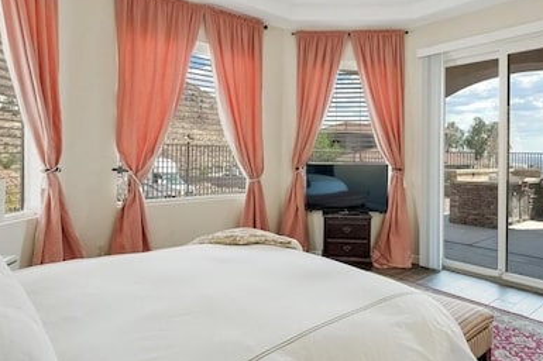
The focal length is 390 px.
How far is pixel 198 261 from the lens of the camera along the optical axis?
208 cm

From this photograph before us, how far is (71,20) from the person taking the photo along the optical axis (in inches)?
121

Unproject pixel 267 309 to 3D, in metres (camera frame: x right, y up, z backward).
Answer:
(-0.01, -0.46, -1.45)

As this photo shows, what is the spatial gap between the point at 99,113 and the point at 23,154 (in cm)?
65

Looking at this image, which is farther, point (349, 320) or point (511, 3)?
point (511, 3)

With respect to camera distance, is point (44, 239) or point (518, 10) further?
point (518, 10)

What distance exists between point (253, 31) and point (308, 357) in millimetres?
3677

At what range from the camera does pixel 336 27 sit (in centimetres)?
431

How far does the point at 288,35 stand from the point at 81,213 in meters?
2.89

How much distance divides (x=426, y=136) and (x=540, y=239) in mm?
1489

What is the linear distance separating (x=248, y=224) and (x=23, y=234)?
2053mm

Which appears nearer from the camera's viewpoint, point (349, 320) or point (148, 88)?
point (349, 320)

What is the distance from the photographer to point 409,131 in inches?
172

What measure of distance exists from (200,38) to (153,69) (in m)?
0.68

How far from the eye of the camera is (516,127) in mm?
3637

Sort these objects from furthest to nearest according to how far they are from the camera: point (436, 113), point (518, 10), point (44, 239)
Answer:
1. point (436, 113)
2. point (518, 10)
3. point (44, 239)

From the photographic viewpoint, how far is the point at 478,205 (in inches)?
160

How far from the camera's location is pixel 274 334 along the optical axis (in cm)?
127

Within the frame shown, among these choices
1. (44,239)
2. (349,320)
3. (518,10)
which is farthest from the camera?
(518,10)

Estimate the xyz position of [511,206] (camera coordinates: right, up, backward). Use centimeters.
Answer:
(238, -25, -374)

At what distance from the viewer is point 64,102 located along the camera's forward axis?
3081 millimetres

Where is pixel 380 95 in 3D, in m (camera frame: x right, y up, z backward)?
(1.25, 0.99, -4.31)

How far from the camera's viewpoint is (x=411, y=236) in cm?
442
